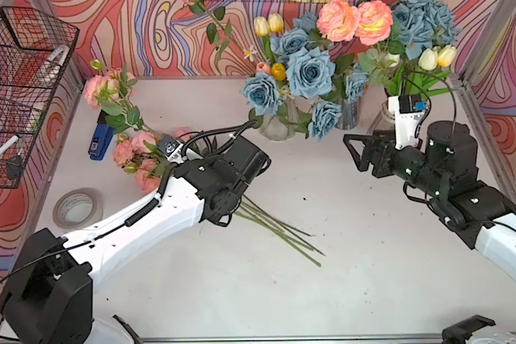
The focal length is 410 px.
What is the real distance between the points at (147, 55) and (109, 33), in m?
0.122
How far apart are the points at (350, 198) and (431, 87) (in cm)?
31.6
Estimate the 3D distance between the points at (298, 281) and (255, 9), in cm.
68.8
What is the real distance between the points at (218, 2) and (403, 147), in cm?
63.6
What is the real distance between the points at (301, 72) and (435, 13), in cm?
32.0
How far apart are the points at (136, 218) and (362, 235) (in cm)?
58.9
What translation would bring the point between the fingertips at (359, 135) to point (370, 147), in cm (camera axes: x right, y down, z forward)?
-0.6, 1.7, -9.8
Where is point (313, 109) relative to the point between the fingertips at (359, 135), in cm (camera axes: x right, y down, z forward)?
-9.0, -4.9, -1.4
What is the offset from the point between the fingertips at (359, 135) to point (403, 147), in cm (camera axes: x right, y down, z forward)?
5.1, 1.7, -9.6
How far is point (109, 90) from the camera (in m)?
0.899
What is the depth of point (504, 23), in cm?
109.6
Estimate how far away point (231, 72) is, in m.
1.271
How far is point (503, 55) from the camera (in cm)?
110.5
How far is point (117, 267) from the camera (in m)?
0.469
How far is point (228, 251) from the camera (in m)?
0.891
